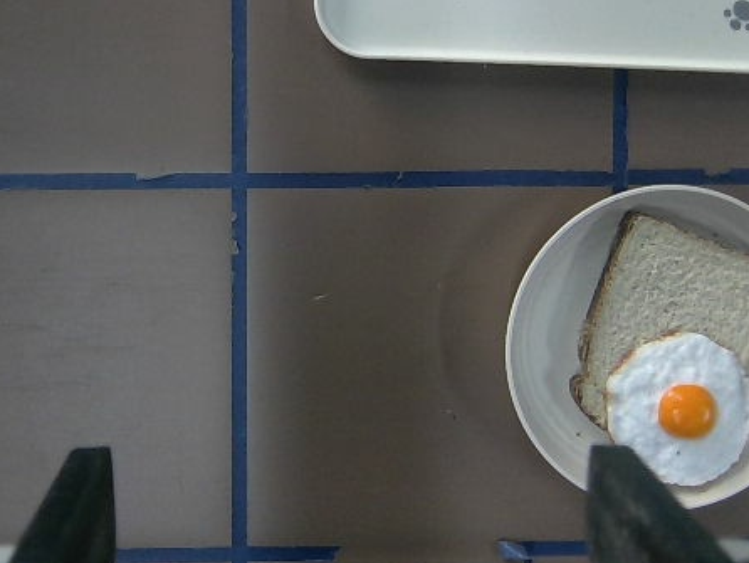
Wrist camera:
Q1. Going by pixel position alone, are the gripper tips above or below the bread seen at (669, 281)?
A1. below

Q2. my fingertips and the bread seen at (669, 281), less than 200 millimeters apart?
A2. no

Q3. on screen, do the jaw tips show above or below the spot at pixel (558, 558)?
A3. above

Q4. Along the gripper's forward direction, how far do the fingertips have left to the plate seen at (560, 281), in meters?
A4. 0.323 meters

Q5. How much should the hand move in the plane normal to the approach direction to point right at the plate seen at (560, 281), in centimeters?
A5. right 16.0 centimeters and down 3.6 centimeters

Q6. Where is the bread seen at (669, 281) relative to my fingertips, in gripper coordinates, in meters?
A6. right 0.222 meters, down 0.033 meters and forward 0.310 meters

